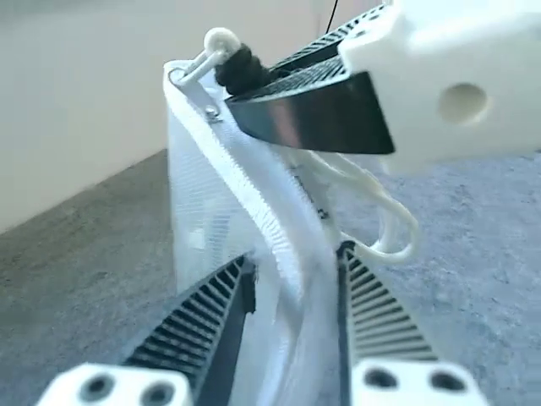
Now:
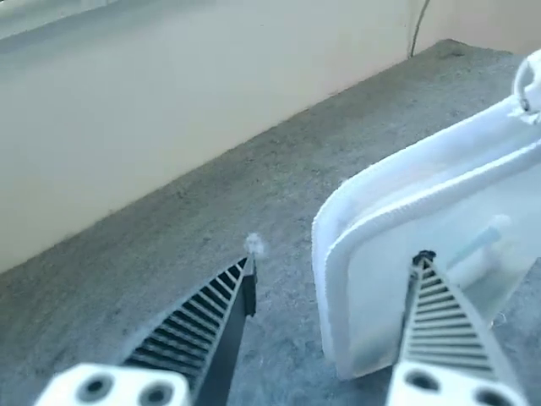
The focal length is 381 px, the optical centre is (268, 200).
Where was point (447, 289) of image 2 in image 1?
on the gripper
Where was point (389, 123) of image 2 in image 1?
hidden
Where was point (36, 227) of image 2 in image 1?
out of view
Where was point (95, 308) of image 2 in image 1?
out of view
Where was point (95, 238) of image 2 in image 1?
out of view
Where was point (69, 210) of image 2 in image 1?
out of view
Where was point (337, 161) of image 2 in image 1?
hidden
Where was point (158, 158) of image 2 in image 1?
[66, 172]
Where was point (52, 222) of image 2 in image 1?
out of view
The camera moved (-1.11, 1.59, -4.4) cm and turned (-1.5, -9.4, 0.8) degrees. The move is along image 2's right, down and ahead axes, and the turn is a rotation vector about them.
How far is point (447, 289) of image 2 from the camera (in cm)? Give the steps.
Same point in image 1: it moves with the camera, so can't triangulate
Depth: about 10.2 cm
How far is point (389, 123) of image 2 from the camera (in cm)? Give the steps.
Same point in image 1: hidden, so can't triangulate
Depth: about 56.0 cm
